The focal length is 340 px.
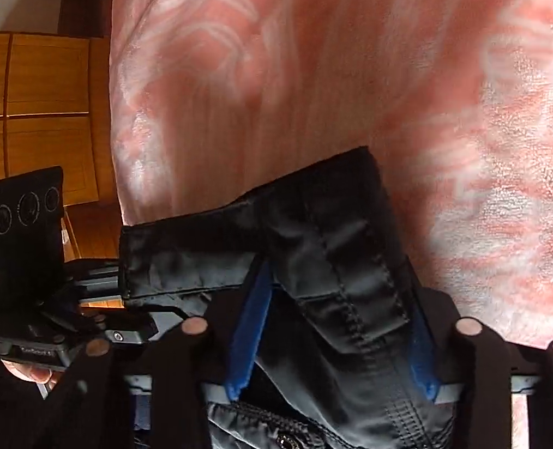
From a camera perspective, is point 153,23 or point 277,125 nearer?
point 277,125

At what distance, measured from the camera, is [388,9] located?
105 mm

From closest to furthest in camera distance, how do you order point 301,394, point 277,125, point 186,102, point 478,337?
point 478,337 < point 301,394 < point 277,125 < point 186,102

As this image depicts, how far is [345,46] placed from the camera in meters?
0.121

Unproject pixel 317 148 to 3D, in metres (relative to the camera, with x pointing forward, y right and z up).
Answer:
(0.143, 0.018, 0.033)

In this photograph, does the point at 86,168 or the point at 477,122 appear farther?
the point at 86,168

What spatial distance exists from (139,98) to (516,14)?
0.796 ft

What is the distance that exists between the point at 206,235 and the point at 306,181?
0.174 feet

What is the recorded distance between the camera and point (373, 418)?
0.107 meters

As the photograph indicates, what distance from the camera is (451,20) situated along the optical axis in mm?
92

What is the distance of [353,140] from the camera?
131mm

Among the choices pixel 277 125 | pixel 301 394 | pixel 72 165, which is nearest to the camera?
pixel 301 394

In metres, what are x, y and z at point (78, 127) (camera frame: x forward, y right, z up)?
(1.197, -0.855, 0.368)

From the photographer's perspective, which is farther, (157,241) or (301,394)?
(157,241)

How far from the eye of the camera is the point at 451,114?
103mm

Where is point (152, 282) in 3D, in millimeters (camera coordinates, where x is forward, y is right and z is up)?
(159, -63, -30)

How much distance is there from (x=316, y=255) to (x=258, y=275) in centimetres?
2.1

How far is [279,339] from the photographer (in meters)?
0.127

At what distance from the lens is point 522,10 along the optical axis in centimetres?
7.4

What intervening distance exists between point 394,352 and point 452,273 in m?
0.042

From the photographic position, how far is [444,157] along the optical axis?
0.358 ft

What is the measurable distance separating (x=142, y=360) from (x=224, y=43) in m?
0.159

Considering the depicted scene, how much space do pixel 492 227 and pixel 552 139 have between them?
0.039m
